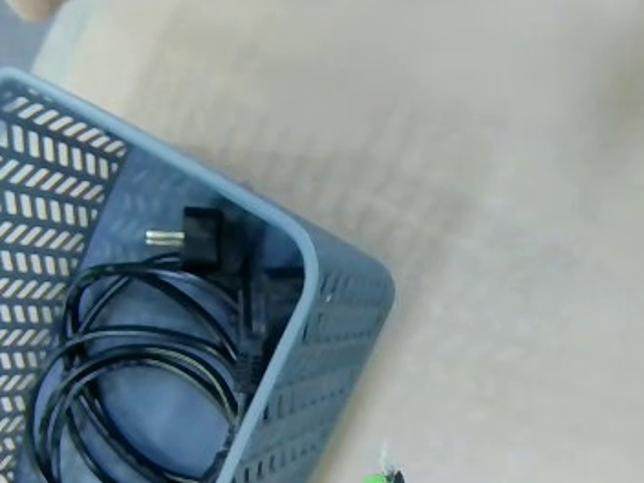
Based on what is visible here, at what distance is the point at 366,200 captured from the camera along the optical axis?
36.0cm

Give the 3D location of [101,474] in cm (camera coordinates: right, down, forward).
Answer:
(-14.7, 14.7, 39.7)

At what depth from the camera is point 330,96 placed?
37.5 cm

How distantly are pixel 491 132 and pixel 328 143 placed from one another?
0.301 ft

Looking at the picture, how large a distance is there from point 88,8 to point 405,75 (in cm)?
161.6

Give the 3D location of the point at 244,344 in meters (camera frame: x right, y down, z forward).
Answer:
(-0.043, 0.056, 0.359)

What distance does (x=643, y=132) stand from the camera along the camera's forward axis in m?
0.305

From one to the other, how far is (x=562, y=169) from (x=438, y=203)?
68 mm

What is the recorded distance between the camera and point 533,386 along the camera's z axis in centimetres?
31.6

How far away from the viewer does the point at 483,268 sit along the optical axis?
13.06 inches

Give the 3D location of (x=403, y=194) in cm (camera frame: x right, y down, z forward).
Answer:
(4.3, -2.5, 35.2)

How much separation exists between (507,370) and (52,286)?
0.951ft

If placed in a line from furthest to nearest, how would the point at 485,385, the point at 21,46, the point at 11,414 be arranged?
1. the point at 21,46
2. the point at 11,414
3. the point at 485,385

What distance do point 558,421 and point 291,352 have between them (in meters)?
0.158

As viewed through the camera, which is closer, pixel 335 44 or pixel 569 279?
pixel 569 279

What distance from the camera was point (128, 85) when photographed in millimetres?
436

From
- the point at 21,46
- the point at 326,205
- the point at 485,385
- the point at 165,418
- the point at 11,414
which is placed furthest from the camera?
the point at 21,46

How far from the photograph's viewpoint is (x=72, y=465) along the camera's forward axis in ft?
1.390

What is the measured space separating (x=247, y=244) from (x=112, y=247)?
4.16 inches

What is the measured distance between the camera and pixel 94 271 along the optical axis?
394 mm

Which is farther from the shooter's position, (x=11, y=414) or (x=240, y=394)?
(x=11, y=414)

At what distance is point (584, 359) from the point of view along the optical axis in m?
0.307

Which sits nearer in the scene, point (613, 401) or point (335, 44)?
point (613, 401)
